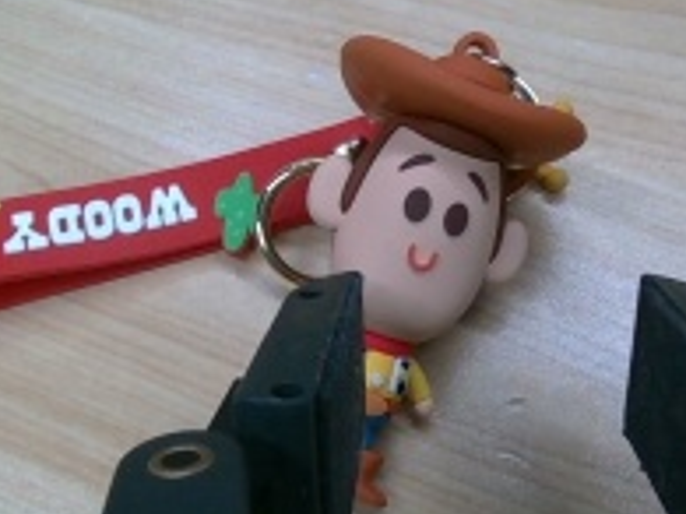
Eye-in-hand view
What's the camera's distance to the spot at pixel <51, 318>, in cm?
Roughly 14.4 cm
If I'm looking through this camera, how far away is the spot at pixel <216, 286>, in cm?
Roughly 14.2 cm
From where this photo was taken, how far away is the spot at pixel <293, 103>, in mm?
Roughly 158 mm
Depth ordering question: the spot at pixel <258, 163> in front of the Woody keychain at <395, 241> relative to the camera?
Nope
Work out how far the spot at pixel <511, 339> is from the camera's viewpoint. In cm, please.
Roughly 13.0 cm
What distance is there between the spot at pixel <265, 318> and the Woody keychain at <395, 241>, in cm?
Roughly 4.5 cm
